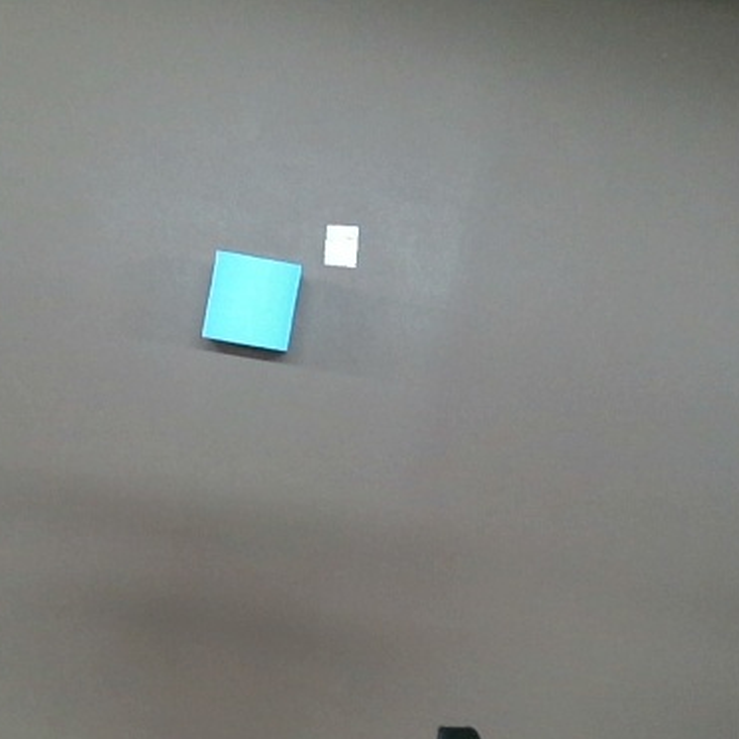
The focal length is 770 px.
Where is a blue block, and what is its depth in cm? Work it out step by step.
Position in the image: (252, 294)
Edge pixels: (244, 343), (260, 257)
Apparent size = √((260 - 244)² + (343 - 257)²) = 87 px
Physical size ≈ 6.3 cm
Distance = focal length · physical size / apparent size = 770 · 6.3 / 87 = 55.8 cm
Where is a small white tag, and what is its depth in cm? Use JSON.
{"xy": [341, 238], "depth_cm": 57.6}
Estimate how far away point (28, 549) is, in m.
0.620
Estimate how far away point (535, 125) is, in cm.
55.9
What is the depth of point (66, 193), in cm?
57.4
